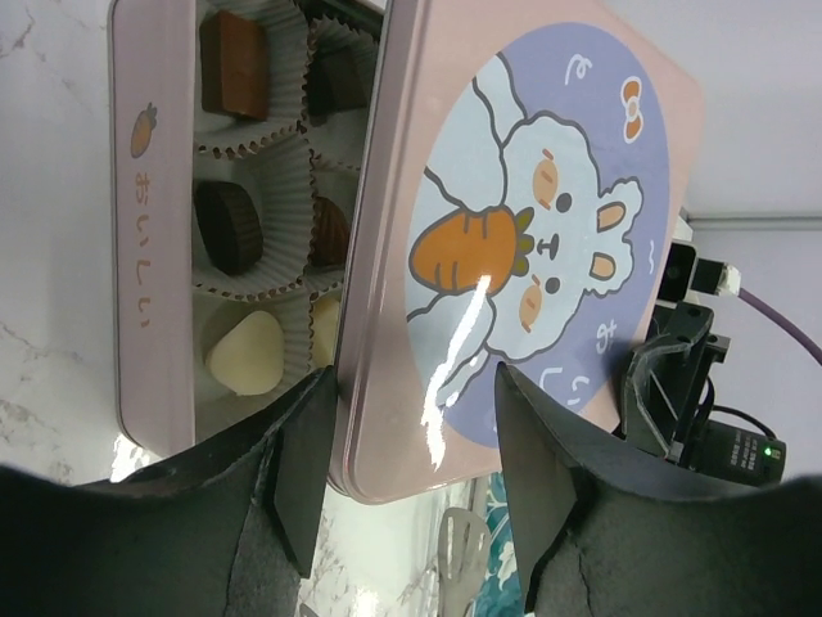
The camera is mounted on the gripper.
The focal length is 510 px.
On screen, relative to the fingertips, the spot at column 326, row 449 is lower.
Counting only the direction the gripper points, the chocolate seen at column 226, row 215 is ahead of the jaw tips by 6.9 cm.
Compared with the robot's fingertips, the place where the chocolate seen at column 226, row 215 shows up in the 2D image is higher.
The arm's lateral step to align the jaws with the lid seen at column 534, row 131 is 4.0 cm right.
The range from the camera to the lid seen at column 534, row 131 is 16.7 cm.
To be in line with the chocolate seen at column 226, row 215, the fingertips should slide 7.1 cm left.
